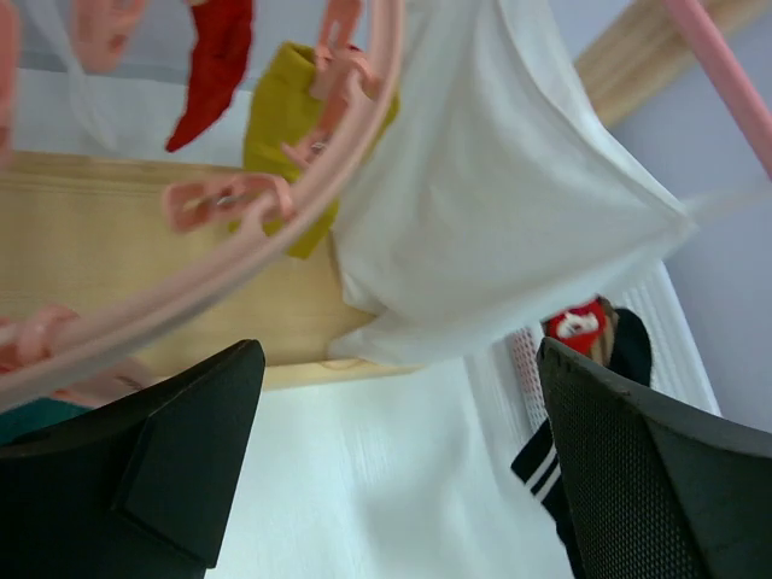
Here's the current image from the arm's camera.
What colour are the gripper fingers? The gripper fingers are black.
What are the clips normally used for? Holding laundry while it dries.
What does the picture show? A close view of a pink plastic hanger with clips, with white, red and yellow-green fabric near it, two black gripper fingers at the bottom, and more cloth items in the background.
Is the white garment @ (507, 205) leftward or rightward of the gripper? right
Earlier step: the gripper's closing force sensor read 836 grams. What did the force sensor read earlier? It read 836 grams.
